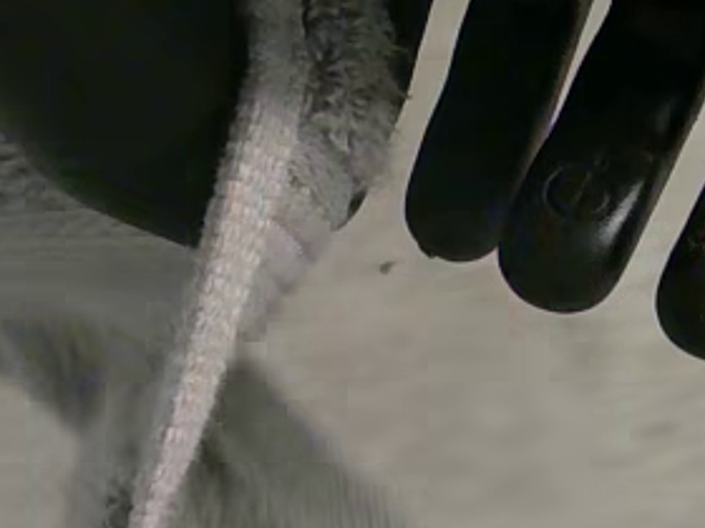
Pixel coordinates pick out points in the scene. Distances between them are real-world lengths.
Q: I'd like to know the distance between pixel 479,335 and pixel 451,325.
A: Roughly 1.8 cm.
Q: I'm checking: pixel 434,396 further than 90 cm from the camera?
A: No
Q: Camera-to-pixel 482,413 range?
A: Approximately 58.5 cm.
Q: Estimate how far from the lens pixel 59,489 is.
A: 57.6 cm from the camera.
